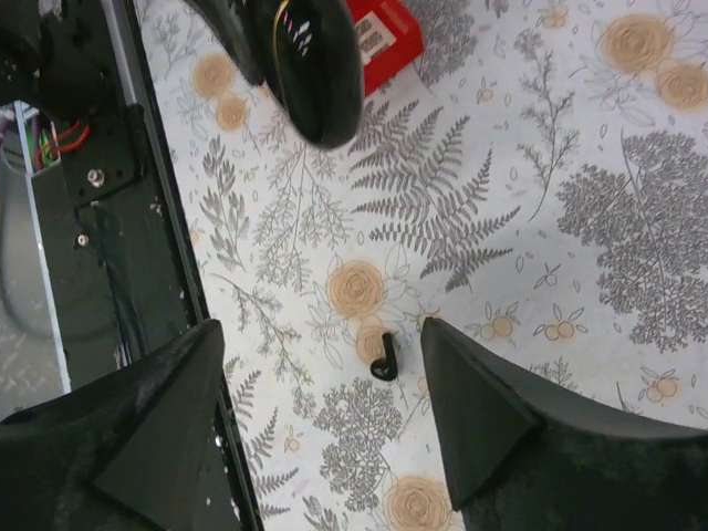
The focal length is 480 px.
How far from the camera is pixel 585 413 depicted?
7.9cm

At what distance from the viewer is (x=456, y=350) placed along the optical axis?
114 mm

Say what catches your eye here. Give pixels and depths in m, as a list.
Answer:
- red block [387,33]: 0.353 m

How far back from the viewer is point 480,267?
317 mm

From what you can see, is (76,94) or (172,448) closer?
(172,448)

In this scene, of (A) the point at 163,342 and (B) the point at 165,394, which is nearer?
(B) the point at 165,394

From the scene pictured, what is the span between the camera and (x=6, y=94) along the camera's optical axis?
330mm

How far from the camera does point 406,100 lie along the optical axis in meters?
0.345

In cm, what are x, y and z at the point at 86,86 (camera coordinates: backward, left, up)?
(-37.9, 22.0, 14.7)

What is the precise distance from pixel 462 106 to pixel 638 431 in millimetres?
302

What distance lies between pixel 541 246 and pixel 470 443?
234mm

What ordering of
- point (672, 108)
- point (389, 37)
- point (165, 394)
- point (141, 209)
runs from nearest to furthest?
point (165, 394) < point (672, 108) < point (389, 37) < point (141, 209)

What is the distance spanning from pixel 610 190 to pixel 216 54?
313 mm

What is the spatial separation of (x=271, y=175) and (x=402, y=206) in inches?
4.07

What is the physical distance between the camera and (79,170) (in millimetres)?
397

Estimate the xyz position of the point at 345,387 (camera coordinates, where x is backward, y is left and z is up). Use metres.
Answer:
(-0.327, 0.006, -0.084)

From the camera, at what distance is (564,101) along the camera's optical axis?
320 millimetres

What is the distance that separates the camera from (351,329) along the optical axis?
0.332 m
